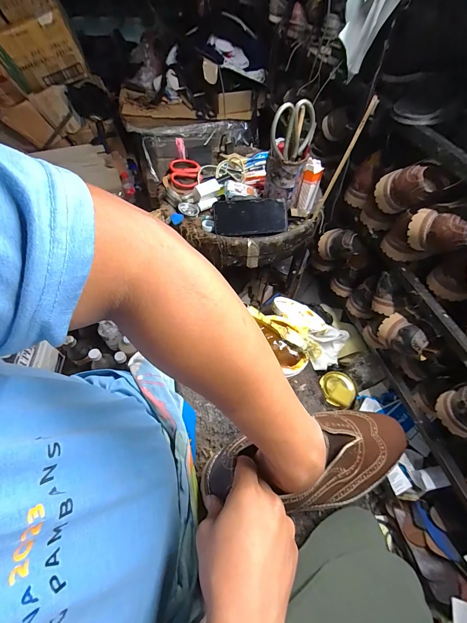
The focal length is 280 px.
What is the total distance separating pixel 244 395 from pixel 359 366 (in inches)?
27.78

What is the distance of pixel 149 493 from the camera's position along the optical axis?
0.258 m

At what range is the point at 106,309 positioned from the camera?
174 mm

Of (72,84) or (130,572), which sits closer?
(130,572)

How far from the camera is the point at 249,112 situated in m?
1.120

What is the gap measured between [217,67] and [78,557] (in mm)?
1325

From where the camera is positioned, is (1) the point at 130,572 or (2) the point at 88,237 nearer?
(2) the point at 88,237

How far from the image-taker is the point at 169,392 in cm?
42.8

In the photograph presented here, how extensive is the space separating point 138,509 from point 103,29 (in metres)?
2.061

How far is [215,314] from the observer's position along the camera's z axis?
19.2cm

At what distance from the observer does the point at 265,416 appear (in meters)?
0.225

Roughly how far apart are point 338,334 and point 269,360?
2.269 ft

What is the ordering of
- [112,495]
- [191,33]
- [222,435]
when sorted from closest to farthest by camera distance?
[112,495] < [222,435] < [191,33]

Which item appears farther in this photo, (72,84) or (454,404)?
(72,84)

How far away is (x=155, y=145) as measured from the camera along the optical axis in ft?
3.837

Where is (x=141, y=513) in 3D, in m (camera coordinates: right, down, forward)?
(-0.078, 0.170, 0.238)

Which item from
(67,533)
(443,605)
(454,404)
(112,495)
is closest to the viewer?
(67,533)

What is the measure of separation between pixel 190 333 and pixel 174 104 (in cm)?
132.2

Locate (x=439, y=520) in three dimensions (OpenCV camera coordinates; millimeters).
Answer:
(486, 494, 667)

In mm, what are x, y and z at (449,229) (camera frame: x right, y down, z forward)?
(381, -145, 499)

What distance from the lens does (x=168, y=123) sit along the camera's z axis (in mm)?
1140

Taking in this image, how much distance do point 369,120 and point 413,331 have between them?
0.468 m

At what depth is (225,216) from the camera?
0.620 metres
